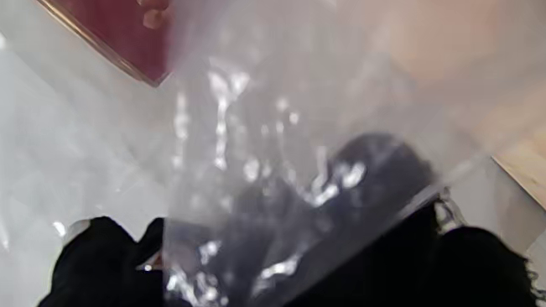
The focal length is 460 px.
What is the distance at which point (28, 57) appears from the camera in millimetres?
411

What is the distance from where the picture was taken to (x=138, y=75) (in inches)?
7.84

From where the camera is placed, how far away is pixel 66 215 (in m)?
0.411

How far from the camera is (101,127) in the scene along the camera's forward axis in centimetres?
41.9

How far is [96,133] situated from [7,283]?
16.0cm

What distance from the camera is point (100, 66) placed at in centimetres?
42.0

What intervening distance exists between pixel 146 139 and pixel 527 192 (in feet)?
1.356

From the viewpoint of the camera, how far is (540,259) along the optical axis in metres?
0.517

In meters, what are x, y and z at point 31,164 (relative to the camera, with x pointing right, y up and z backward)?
(-0.220, -0.011, -0.408)

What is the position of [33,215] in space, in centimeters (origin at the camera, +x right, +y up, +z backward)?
(-22.0, -5.6, -40.7)

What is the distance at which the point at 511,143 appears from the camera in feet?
1.325

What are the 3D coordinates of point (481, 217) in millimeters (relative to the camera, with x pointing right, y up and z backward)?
(227, -71, -504)

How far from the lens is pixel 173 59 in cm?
22.3

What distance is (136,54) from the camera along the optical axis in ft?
0.637

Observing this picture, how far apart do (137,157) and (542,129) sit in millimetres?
343
